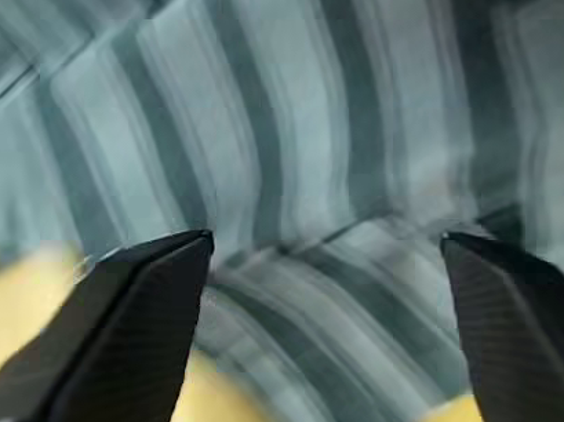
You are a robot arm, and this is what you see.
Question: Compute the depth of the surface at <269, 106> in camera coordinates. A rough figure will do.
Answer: The surface at <269, 106> sits about 16 cm away.

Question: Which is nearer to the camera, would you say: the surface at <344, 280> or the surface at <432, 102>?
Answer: Pretty sure it's the surface at <432, 102>.

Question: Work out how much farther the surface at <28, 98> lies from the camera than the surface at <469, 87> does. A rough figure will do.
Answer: Around 8 cm deeper.

